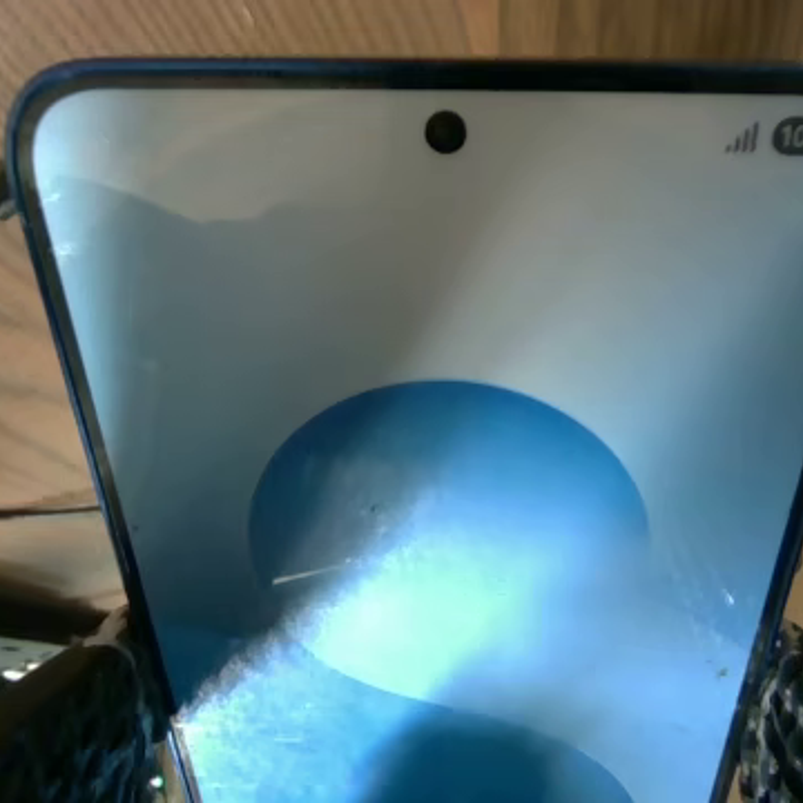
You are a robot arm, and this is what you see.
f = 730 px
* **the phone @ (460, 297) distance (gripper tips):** 0.050 m.
